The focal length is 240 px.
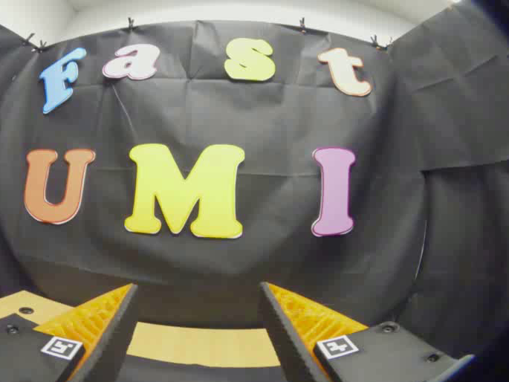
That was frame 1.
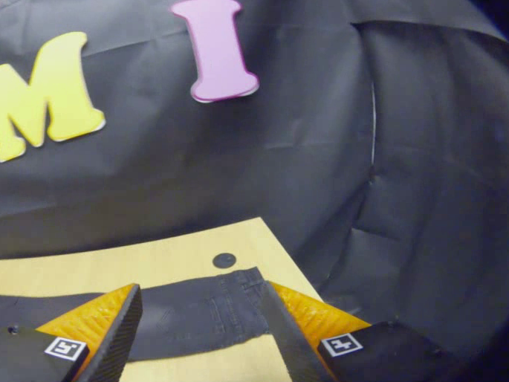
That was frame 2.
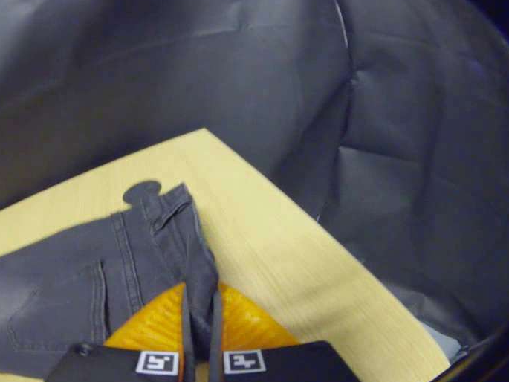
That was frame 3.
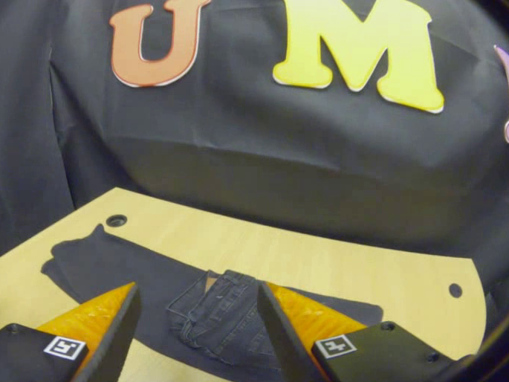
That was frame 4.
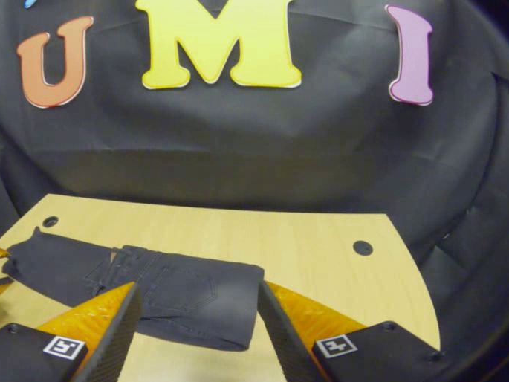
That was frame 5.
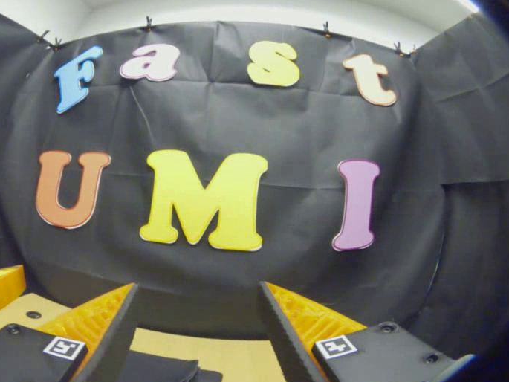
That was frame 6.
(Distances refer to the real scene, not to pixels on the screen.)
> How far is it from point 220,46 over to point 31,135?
33.3in
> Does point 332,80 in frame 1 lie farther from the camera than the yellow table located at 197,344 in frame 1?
Yes
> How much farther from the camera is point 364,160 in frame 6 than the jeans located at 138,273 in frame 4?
14.8in
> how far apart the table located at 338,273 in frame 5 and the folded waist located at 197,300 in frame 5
11.9in
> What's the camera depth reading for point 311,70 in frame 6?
31.3in
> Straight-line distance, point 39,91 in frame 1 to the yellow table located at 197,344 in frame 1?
48.2in
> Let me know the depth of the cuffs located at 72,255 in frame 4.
13.8in
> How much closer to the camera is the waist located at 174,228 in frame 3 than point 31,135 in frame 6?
15.3in
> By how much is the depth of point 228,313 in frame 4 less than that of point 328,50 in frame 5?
5.0in
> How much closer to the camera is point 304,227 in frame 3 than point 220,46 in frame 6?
22.3in
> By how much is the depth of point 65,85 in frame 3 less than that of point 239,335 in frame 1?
14.3in
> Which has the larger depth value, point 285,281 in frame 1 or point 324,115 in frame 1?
Point 324,115 in frame 1
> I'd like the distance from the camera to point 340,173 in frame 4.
19.1in
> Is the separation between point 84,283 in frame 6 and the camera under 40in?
Yes
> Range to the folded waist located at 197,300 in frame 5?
14.1in
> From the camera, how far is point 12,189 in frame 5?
23.2in
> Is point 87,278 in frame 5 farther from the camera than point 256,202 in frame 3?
Yes
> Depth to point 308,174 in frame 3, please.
25.6in
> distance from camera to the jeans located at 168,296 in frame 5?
13.9in
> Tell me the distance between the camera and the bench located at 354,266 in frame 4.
18.4in
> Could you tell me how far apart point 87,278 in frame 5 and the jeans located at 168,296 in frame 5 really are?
7.0in
